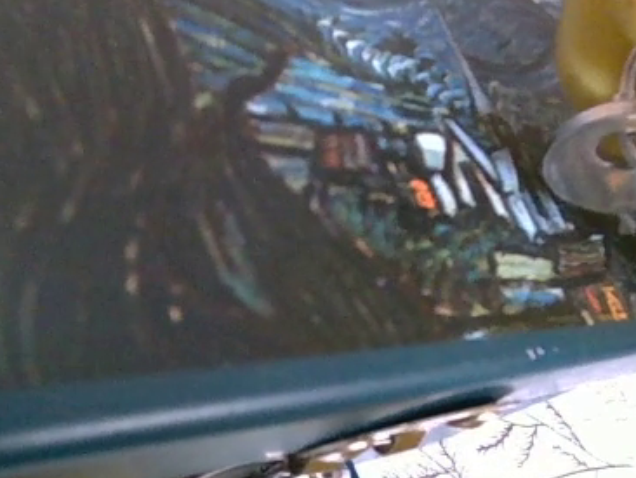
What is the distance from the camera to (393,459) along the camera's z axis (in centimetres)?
13.8

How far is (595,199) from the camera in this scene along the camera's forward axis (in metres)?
0.067

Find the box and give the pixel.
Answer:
[53, 209]

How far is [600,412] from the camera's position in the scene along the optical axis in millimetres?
193

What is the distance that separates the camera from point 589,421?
0.618ft

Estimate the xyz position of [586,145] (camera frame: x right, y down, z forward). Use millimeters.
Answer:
(24, -8, 63)

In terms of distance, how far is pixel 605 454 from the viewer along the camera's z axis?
185 mm

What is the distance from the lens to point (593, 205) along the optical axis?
0.222 ft

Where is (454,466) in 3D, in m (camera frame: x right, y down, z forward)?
(0.030, 0.050, 0.148)

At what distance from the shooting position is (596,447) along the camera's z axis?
184 mm

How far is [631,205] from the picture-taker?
68mm
